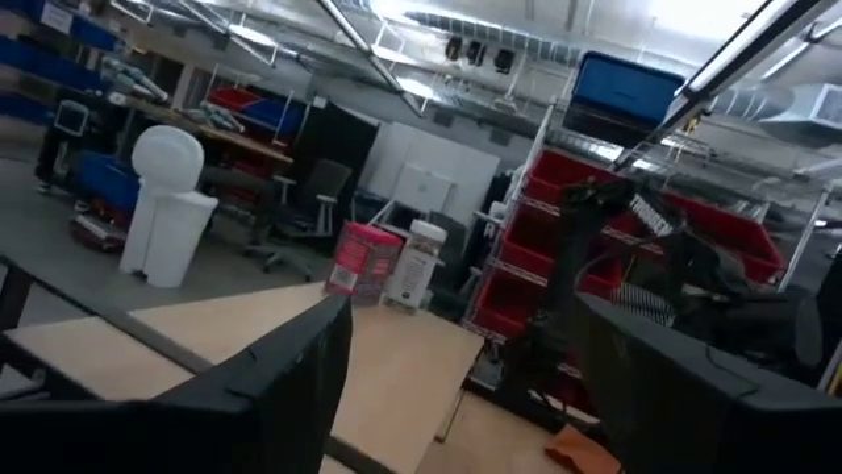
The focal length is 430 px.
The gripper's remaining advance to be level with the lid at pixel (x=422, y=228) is 38.2 cm.
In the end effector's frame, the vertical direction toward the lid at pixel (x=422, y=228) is down.
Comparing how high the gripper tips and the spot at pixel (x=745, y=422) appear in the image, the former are higher.
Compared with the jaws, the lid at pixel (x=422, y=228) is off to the left.
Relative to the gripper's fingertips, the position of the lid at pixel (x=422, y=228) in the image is higher.
